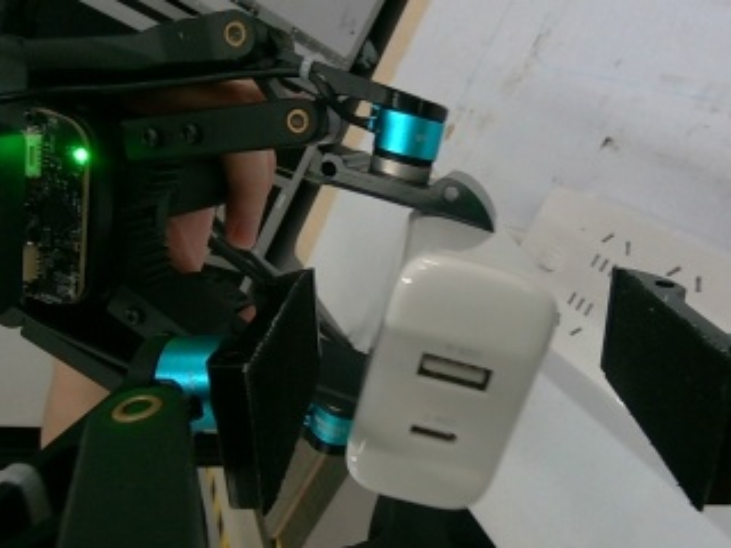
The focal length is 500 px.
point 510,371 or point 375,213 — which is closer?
point 510,371

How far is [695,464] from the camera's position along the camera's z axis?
8.7 centimetres

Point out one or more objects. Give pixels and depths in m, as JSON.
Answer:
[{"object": "charger", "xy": [453, 377], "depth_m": 0.067}]

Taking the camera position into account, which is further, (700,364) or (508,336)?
(700,364)

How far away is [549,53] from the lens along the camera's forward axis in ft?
1.224

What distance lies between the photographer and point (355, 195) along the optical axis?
0.554 m

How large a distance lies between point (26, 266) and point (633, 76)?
341 mm

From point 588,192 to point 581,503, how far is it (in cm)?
19.2

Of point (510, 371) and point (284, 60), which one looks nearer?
point (510, 371)

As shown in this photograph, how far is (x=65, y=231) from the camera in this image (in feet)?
0.337

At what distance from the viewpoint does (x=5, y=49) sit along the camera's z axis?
0.097m

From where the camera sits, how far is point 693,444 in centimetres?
8.8

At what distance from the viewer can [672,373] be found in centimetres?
9.4

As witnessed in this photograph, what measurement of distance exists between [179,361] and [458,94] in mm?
419

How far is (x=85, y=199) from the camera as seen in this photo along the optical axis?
100mm

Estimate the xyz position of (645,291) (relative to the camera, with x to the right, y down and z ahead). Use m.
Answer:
(0.062, 0.004, 0.104)

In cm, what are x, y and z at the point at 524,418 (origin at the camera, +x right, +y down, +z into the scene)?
(10.4, 9.4, 31.5)

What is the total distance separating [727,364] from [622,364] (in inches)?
1.51
